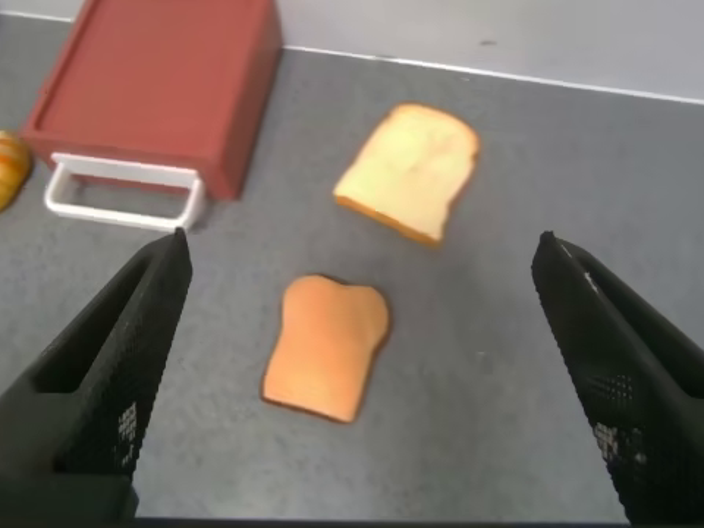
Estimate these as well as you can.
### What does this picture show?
Two slices of bread, one pale and one browner, lie on a grey surface between the gripper's black fingers, with a red box with a white handle and part of a yellow-orange item at the left.

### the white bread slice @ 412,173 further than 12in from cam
Yes

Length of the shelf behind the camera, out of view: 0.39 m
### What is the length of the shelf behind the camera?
The shelf behind the camera is 0.39 m long.

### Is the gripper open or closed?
It is open.

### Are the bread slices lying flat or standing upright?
Both bread slices are lying flat on the grey surface.

